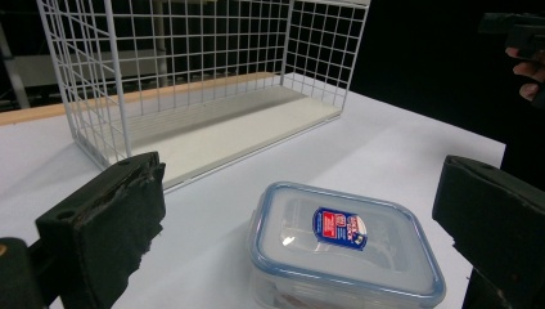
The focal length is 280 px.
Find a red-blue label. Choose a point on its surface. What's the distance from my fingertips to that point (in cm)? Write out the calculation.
Where the fingertips would meet: at (296, 173), depth ≈ 11.4 cm
Red-blue label: at (343, 240), depth ≈ 18.8 cm
Forward = object depth - fingertip depth = 18.8 - 11.4 = 7.4 cm
Right of the fingertips ≈ 3.8 cm
Down from the fingertips ≈ 5.0 cm
Straight-line distance = sqrt(forward^2 + right^2 + down^2) = sqrt(7.4^2 + 3.8^2 + 5.0^2) = 9.7 cm
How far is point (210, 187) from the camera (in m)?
0.301
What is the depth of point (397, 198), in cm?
32.4
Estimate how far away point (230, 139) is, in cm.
37.2
